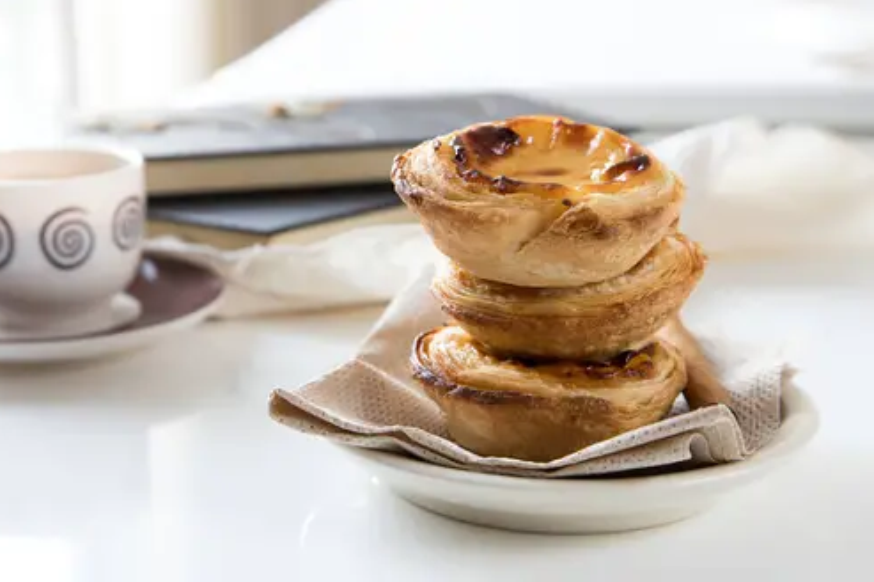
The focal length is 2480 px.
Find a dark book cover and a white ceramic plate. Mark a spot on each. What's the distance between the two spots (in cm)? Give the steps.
Dark book cover: at (327, 126), depth ~ 101.9 cm
White ceramic plate: at (585, 494), depth ~ 65.3 cm
Offset in the image plane ~ 13.2 cm
Depth offset = 101.9 - 65.3 = 36.6 cm
Distance = sqrt(offset in the image plane**2 + depth offset**2) = sqrt(13.2**2 + 36.6**2) = 38.9 cm
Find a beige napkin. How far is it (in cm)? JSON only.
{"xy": [422, 433], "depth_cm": 66.8}
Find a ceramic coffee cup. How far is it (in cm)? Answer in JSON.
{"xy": [41, 236], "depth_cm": 81.7}
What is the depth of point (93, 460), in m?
0.735
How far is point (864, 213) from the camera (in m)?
0.993
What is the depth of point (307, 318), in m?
0.888
